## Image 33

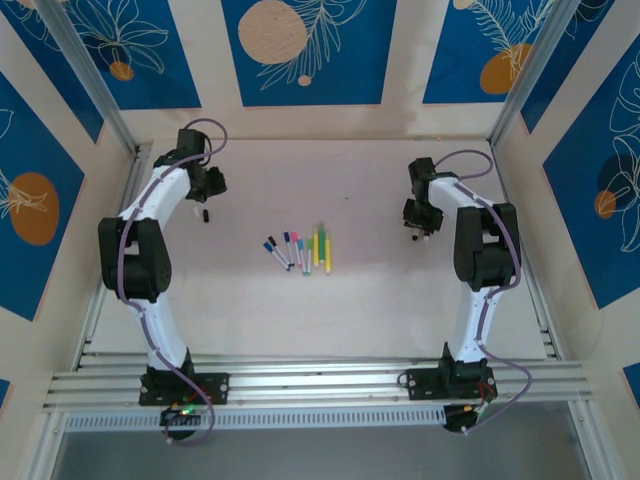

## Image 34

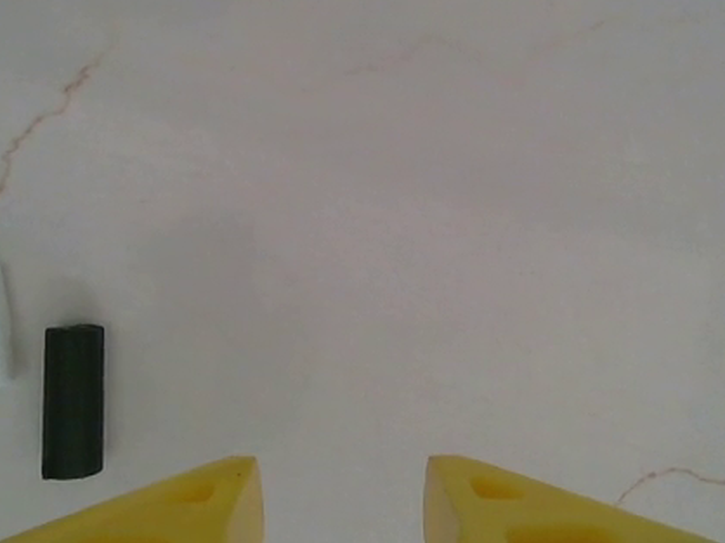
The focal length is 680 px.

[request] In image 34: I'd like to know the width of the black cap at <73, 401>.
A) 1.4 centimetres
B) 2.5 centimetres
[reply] A)
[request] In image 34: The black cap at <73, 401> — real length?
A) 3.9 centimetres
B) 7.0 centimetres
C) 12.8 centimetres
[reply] A)
